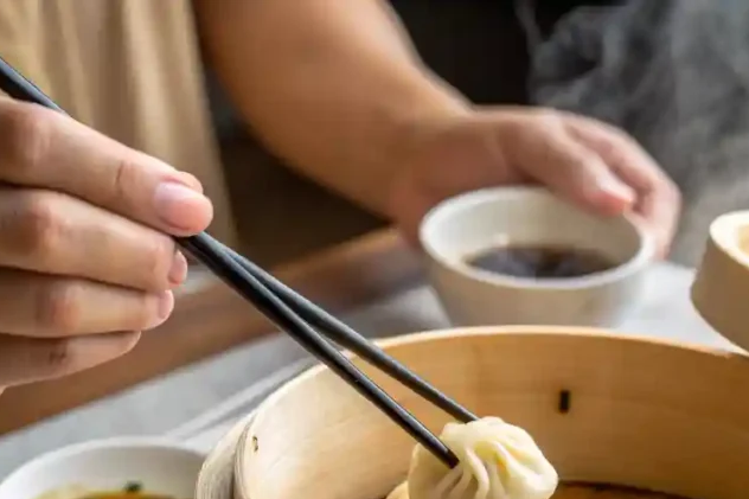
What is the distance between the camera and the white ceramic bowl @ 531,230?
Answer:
81.3cm.
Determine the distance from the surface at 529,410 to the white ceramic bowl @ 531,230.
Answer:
20.3cm.
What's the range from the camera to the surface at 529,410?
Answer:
62.6cm.
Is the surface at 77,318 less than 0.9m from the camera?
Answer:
Yes.
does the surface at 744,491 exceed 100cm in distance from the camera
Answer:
No.
